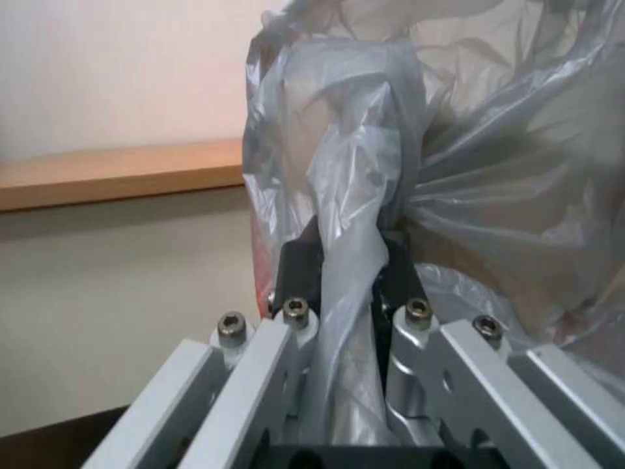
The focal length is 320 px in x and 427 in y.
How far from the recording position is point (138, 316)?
27.3 centimetres

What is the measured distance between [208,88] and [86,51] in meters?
0.189

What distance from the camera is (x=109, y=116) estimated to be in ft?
1.726

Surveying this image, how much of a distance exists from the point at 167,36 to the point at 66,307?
0.401 metres

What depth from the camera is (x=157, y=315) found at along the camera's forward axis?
27.6 cm

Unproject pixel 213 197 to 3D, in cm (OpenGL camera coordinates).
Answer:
(-8.0, 2.3, -25.8)

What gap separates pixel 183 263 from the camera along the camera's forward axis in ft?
0.890

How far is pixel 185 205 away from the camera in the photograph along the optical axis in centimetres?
25.3

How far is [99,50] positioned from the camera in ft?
1.665

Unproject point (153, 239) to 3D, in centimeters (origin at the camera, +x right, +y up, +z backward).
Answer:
(-13.0, -0.3, -25.8)

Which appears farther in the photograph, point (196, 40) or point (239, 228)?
point (196, 40)

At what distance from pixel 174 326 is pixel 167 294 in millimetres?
24

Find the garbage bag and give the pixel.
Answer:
(346,215)

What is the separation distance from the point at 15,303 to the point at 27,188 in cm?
9.1

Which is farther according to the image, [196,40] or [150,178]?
[196,40]

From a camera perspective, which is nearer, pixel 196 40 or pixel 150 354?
pixel 150 354

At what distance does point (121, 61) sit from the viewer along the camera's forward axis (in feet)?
1.697

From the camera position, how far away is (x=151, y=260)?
263mm
